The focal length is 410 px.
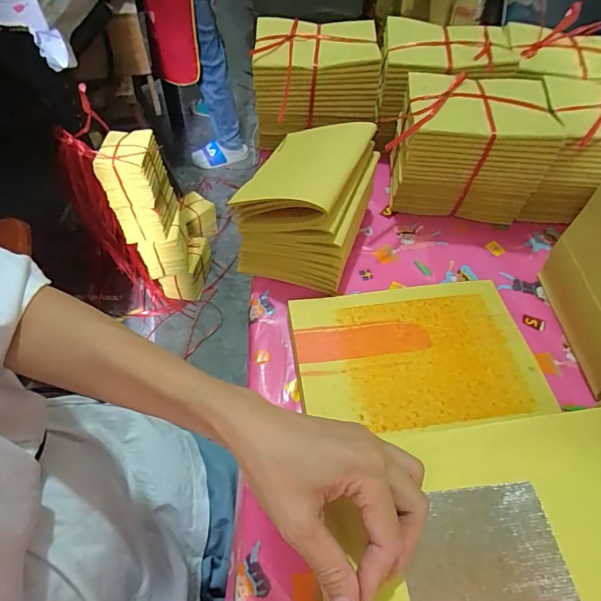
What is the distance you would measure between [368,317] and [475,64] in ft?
1.16

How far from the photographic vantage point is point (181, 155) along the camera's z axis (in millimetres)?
1686

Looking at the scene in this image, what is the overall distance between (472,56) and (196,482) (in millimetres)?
626

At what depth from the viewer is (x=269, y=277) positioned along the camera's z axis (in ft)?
1.55

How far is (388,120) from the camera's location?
55.1 centimetres

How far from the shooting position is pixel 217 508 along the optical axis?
0.49 m

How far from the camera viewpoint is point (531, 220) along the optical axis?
538 mm

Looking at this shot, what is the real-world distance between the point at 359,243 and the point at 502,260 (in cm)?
17.4

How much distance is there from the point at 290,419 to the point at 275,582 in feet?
0.48

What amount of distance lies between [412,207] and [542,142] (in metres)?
0.15

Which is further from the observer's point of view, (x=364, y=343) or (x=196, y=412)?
(x=364, y=343)

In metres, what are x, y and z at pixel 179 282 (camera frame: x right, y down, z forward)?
(-0.384, -0.058, 1.292)

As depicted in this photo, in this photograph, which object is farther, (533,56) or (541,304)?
(533,56)

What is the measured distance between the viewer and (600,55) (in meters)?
0.52

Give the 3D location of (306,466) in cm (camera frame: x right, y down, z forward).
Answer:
(0.3, 9.5, 23.2)

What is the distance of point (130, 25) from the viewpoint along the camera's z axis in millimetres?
1168

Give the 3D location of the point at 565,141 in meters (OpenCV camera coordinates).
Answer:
(0.284, -0.171, 0.438)

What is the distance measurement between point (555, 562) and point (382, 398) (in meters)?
0.16

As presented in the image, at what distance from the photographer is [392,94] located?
0.54 metres

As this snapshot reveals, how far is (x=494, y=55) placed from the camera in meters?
0.51

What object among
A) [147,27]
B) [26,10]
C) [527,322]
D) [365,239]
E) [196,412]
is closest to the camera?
[196,412]

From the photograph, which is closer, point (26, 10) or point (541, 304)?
point (541, 304)

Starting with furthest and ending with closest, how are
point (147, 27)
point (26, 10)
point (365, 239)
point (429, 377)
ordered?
point (147, 27)
point (26, 10)
point (365, 239)
point (429, 377)
